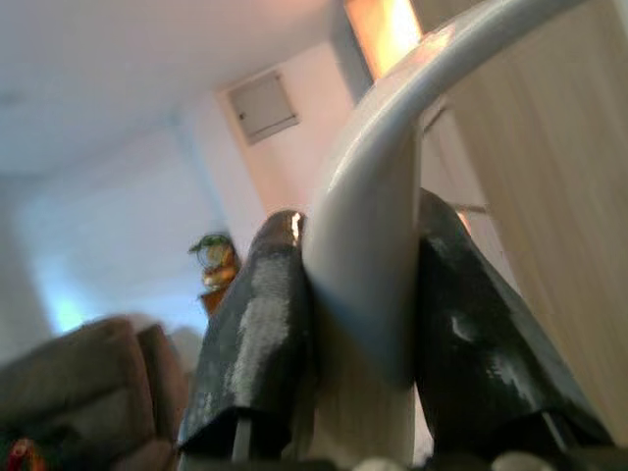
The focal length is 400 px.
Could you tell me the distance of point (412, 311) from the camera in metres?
0.066

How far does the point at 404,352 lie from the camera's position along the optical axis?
0.069m

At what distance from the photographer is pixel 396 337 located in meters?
0.067

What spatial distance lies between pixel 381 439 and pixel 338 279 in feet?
0.117

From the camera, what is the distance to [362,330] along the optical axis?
0.067 metres

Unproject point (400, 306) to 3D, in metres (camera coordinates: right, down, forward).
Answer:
(0.014, 0.013, 0.065)

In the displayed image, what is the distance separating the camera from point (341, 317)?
6.6cm

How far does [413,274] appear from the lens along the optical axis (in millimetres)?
65

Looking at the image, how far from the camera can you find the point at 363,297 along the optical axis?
6.5 cm

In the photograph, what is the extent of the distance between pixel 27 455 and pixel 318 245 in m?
1.116

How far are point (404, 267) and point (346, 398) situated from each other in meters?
0.027

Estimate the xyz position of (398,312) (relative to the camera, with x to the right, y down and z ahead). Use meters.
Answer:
(0.014, 0.014, 0.066)

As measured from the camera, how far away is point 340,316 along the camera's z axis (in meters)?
0.066

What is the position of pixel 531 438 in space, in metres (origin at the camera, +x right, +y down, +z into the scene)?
(0.043, 0.041, 0.078)

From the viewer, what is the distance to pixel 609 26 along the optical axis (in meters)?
0.931
